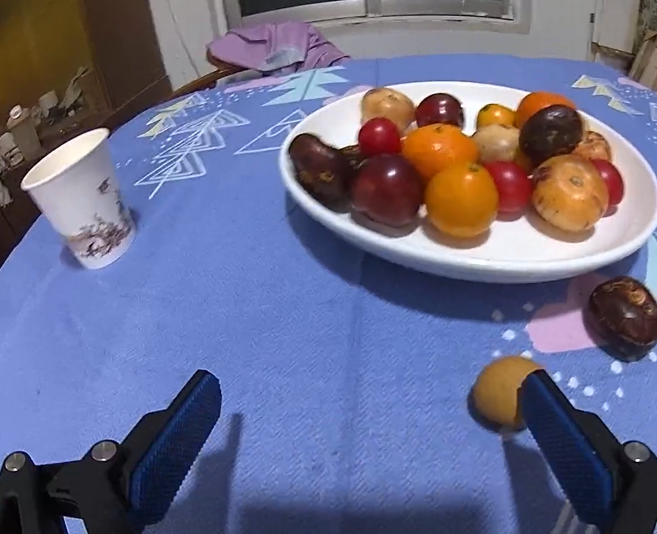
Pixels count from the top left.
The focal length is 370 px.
Question: How much distance separates the camera from the plate seen at <554, 250> in mm? Tell me briefly.
Answer: Estimated at 168 mm.

Question: Of the two, pixel <128, 258> and pixel <585, 471>, which one is farther back? Tell me briefly.
Answer: Probably pixel <128, 258>.

Question: Pixel <554, 129> — depth in mm? Answer in a sentence.
Answer: I'd estimate 156 mm.

Question: Camera-to-pixel <637, 286> range in mm? Answer in a sentence.
Answer: It's roughly 127 mm from the lens.

Question: please estimate depth for pixel <260, 443>
Use mm. Tell me briefly.
Answer: Around 132 mm.

